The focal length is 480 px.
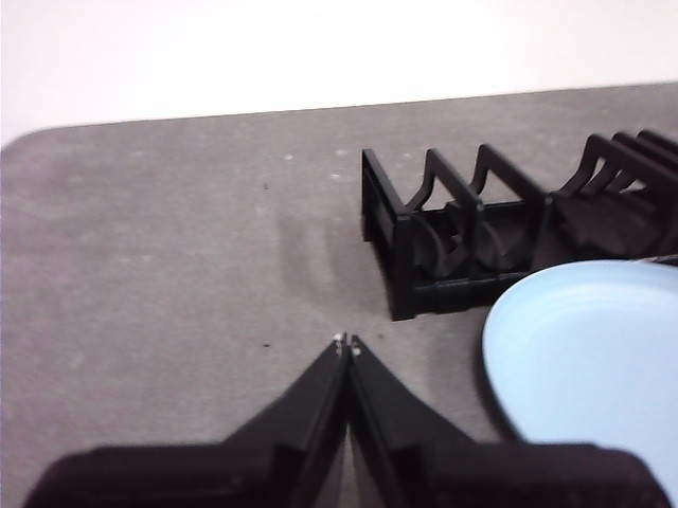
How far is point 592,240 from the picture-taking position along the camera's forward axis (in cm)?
36.8

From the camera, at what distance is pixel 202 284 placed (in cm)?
35.9

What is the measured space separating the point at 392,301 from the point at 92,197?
0.344 m

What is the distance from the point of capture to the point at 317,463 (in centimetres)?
8.3

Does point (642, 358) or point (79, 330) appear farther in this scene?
point (79, 330)

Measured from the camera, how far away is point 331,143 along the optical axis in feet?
1.993

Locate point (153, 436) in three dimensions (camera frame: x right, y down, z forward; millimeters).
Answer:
(-100, 94, 248)

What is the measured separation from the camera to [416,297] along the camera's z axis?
1.047ft

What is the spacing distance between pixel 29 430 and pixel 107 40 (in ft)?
1.884

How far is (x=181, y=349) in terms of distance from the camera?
0.985 feet

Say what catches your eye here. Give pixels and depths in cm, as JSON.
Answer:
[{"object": "blue plate", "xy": [588, 361], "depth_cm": 28.6}]

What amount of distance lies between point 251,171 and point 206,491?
1.663 feet

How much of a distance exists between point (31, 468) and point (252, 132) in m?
0.491

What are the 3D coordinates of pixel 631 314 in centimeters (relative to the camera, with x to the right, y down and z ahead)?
(18.6, 3.9, 31.6)

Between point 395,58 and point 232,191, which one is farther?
point 395,58

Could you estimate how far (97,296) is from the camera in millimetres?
347

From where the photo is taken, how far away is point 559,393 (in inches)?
10.53

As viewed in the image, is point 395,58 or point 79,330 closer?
point 79,330
